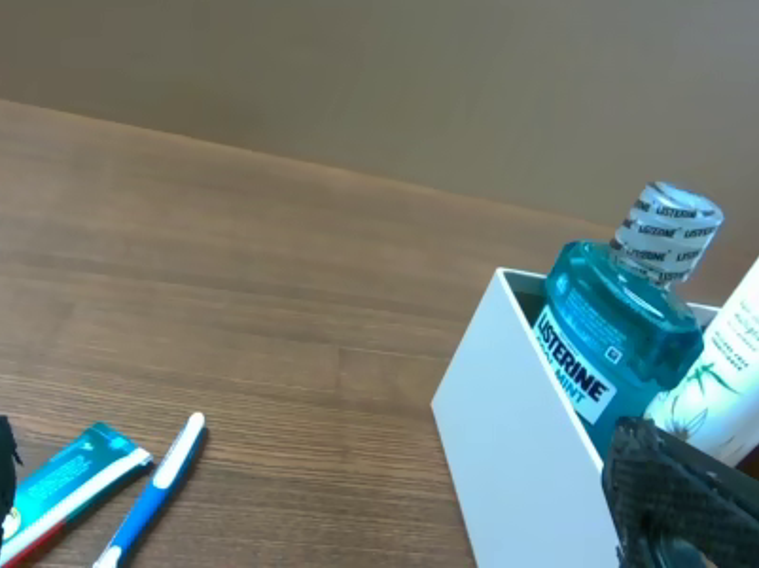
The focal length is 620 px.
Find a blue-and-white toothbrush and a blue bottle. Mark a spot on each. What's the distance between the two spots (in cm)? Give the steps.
Blue-and-white toothbrush: at (180, 457), depth ≈ 27.8 cm
Blue bottle: at (617, 324), depth ≈ 25.4 cm
Gap across the image ≈ 19.7 cm
Depth gap = 27.8 - 25.4 = 2.4 cm
Straight-line distance = sqrt(gap across the image^2 + depth gap^2) = sqrt(19.7^2 + 2.4^2) = 19.8 cm
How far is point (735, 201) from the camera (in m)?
0.66
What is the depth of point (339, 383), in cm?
36.0
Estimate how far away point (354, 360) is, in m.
0.38
